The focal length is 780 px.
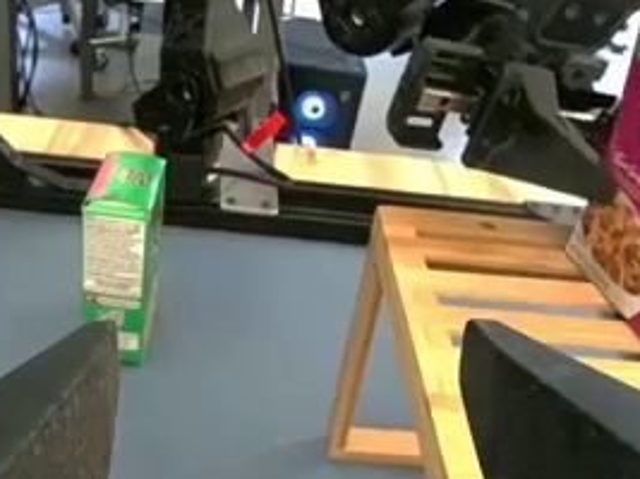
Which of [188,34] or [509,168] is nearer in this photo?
[509,168]

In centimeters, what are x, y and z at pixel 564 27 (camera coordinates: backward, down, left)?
(-40.8, -10.8, -12.2)

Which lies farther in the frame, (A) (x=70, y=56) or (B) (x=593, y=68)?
(A) (x=70, y=56)

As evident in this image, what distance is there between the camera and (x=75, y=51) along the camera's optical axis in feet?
9.234

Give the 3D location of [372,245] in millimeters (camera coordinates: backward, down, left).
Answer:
(-403, 3, -25)

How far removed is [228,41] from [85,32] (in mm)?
2336

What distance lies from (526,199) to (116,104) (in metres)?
2.000

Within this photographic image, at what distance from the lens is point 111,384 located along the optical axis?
9.4cm

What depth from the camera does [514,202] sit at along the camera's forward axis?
0.781 m

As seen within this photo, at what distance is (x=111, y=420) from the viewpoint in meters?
0.095

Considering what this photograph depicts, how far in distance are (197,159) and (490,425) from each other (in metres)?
0.561

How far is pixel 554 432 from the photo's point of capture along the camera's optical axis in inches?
3.39

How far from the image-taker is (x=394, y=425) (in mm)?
505

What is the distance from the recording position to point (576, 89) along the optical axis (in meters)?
0.420

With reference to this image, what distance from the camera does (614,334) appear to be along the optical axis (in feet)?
1.096

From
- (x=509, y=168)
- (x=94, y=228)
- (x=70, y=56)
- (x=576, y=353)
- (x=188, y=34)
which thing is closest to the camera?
(x=576, y=353)

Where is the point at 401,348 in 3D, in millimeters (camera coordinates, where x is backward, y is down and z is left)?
(-322, 44, -32)

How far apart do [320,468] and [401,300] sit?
0.573 ft

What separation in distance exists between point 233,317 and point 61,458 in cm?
49.5

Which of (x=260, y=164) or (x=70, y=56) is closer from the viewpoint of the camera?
(x=260, y=164)

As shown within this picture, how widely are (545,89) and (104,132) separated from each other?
523mm

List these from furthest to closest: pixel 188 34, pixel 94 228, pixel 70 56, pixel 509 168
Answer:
pixel 70 56, pixel 188 34, pixel 94 228, pixel 509 168

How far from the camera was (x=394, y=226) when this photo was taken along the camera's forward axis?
1.257ft
